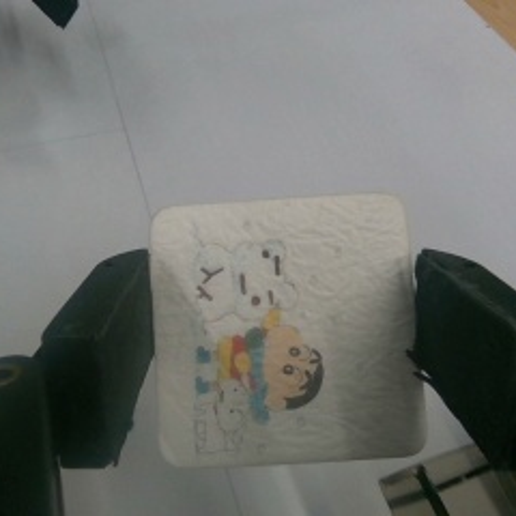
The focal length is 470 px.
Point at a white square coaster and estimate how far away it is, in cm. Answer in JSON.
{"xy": [282, 282], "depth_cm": 8.9}
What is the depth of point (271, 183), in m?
0.258
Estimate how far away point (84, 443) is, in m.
0.067
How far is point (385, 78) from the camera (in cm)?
31.8
